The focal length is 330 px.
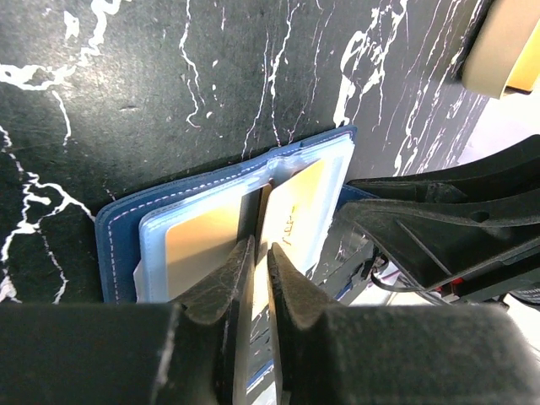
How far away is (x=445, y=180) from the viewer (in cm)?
21.0

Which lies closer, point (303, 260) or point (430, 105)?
point (303, 260)

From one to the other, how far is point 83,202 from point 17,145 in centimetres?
2.3

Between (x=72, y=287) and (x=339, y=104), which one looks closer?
(x=72, y=287)

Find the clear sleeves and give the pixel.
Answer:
[156,232]

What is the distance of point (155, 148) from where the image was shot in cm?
10.3

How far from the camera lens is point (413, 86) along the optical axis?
0.251m

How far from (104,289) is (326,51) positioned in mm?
132

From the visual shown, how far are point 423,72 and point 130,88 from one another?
9.46 inches

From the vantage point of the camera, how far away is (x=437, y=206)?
7.73 inches

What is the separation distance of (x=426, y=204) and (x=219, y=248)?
134 mm

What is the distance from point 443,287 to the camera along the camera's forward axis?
0.716 ft

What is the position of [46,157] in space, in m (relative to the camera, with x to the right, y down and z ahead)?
(-0.053, -0.012, 0.081)

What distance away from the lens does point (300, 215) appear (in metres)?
0.177

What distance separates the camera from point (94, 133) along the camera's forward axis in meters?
0.087

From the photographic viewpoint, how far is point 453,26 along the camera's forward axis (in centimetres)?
25.7

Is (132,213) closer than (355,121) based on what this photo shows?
Yes

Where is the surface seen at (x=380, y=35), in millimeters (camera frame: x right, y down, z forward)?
(62, -91, 176)
